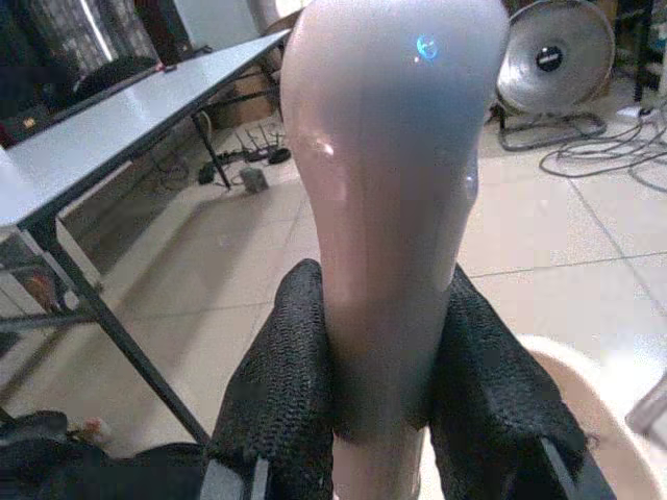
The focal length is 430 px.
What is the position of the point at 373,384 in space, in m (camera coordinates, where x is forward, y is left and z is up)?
(0.068, -0.006, -0.021)

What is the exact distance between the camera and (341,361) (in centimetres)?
6.7

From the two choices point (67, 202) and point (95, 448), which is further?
point (95, 448)

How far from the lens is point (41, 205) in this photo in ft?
2.15

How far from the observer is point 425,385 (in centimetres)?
7.2

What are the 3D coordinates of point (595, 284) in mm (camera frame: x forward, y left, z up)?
(1023, -623, -82)

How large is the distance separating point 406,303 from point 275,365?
2.1 cm

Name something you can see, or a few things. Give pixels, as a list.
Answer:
- broom handle (386, 155)

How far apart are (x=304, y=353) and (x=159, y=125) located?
97.3cm

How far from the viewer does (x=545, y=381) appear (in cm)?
6.4

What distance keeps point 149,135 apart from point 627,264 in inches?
45.51

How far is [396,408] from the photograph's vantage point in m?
0.07

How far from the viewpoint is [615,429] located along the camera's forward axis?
0.29 meters

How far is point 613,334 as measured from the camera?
35.64 inches

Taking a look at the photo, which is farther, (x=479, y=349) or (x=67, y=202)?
(x=67, y=202)

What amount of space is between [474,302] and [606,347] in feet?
3.26

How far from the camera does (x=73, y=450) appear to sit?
2.898ft

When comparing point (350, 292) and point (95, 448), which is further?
point (95, 448)
